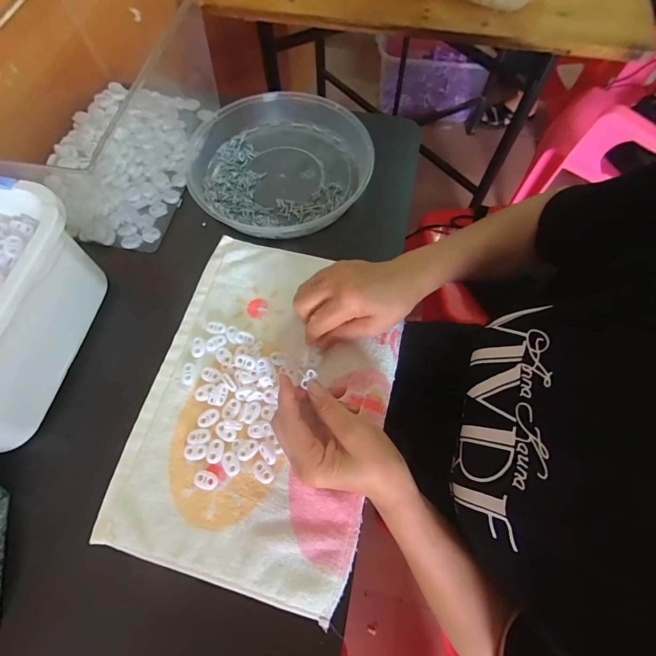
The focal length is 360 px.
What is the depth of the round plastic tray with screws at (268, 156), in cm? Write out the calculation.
Edges: (186, 165), (374, 165)
Real size ≈ 24.6 cm
Size in the image = 374 - 186 = 188 px
Depth = focal length · real size / size in the image = 360 · 24.6 / 188 = 47.1 cm
